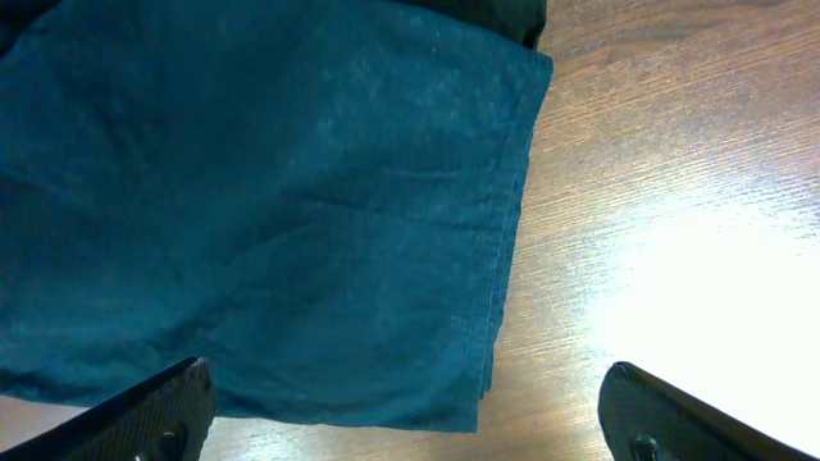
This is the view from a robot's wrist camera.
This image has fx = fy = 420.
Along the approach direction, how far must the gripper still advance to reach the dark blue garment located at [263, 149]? 8.2 in
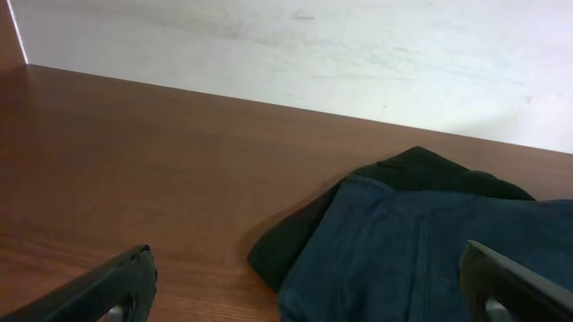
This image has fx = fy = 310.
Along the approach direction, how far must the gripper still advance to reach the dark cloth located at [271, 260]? 5.7 in
